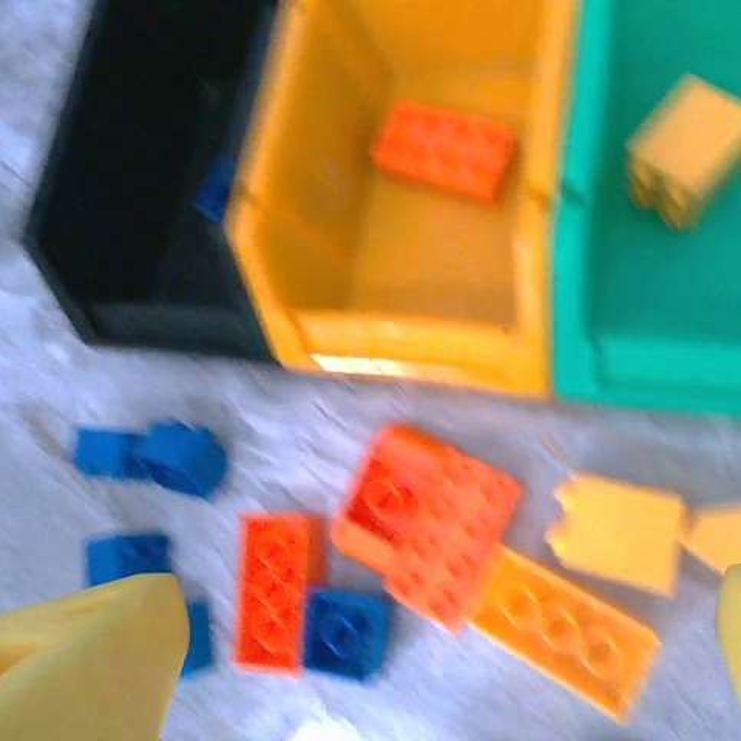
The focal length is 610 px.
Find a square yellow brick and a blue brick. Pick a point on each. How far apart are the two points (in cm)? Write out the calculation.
Square yellow brick: pixel (619, 531), depth ≈ 20.9 cm
Blue brick: pixel (348, 624), depth ≈ 24.2 cm
Gap across the image ≈ 11.0 cm
Depth gap = 24.2 − 20.9 = 3.3 cm
Total distance = √(gap across the image² + depth gap²) = √(11.0² + 3.3²) = 11.5 cm
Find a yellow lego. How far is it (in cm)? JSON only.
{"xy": [701, 130], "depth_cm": 22.7}
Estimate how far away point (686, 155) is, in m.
0.226
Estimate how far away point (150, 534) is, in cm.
29.3
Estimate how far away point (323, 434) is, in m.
0.289
